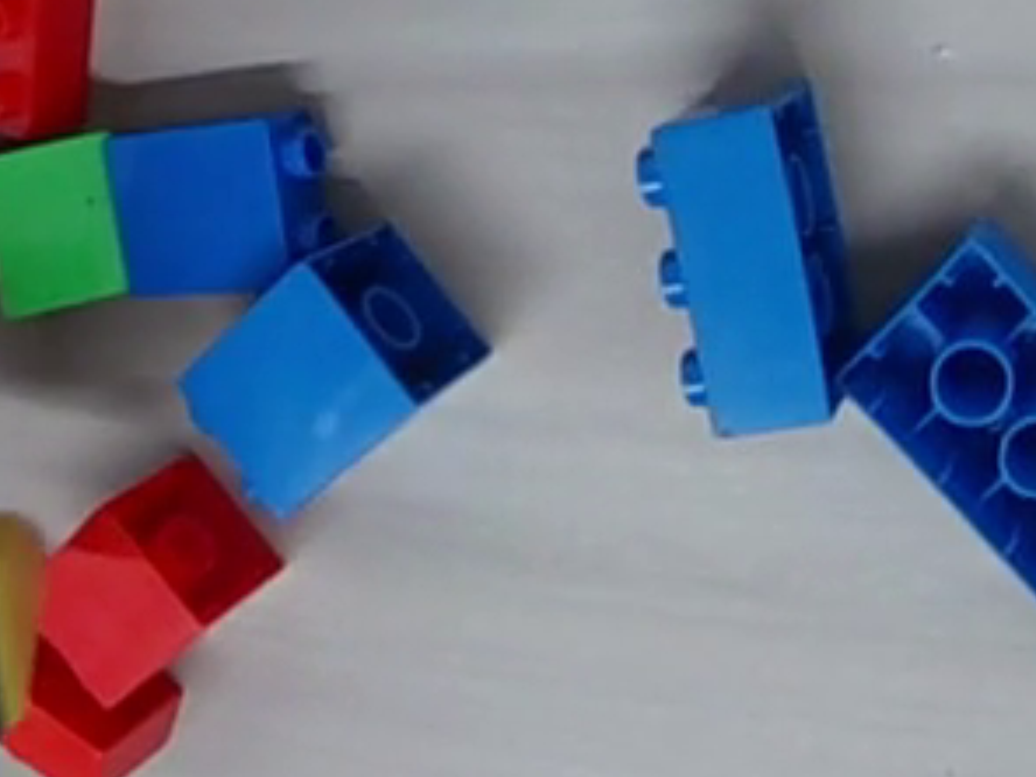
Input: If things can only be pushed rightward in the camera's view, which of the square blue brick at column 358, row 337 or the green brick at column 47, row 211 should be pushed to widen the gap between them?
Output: The square blue brick.
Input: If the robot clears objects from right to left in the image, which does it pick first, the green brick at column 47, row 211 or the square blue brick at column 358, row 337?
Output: The square blue brick.
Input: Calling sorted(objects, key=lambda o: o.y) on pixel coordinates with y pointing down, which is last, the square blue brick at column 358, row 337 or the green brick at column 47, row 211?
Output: The square blue brick.
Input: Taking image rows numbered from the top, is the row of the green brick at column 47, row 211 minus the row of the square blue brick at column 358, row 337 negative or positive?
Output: Negative.
